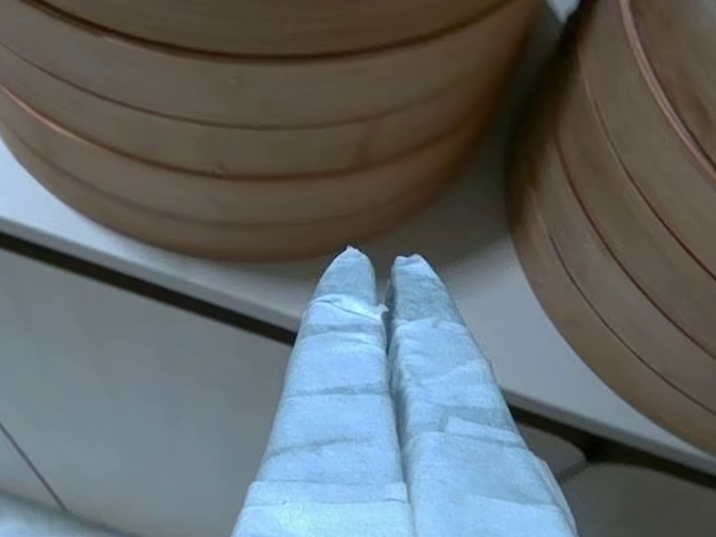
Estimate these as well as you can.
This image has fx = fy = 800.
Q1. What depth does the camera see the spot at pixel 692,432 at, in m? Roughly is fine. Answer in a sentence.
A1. Looking through the camera, the spot at pixel 692,432 is about 0.37 m away.

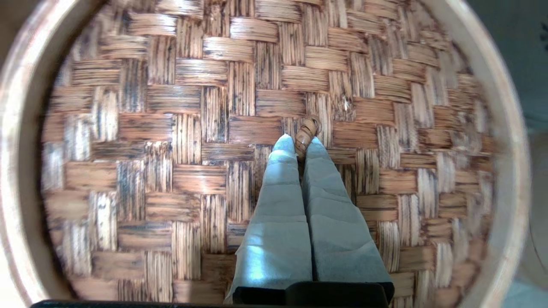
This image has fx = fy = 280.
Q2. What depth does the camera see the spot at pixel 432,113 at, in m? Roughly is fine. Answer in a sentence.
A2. Looking through the camera, the spot at pixel 432,113 is about 0.16 m away.

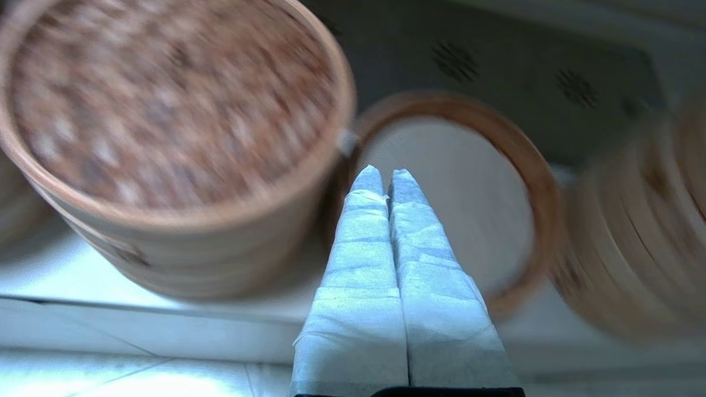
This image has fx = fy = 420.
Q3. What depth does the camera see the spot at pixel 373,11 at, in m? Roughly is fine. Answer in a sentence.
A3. Looking through the camera, the spot at pixel 373,11 is about 0.72 m away.

